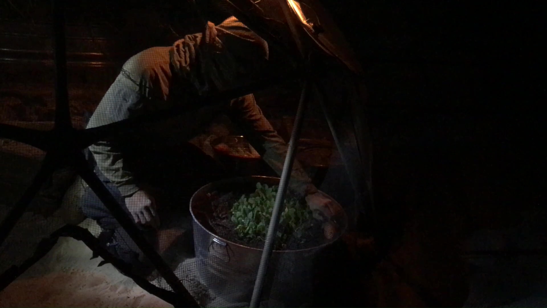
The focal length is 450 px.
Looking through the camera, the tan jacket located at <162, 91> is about 1.5 m away.
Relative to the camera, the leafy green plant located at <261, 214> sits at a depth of 1.7 m.
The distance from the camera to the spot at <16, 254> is 1.2 m.
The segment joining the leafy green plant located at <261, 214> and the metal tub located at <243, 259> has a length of 0.2 m.
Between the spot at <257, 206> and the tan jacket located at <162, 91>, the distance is 0.6 m.
